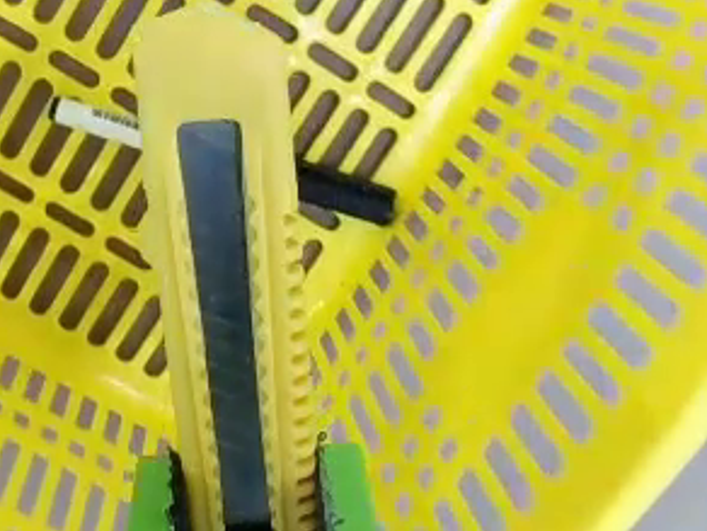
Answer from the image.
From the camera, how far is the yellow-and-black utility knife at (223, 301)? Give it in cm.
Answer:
12.2
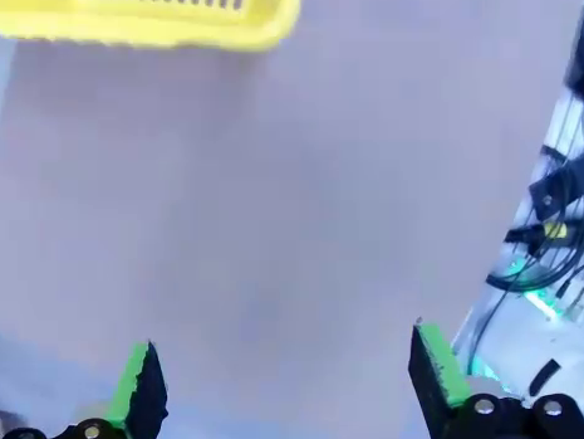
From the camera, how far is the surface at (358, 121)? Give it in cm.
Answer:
45.5
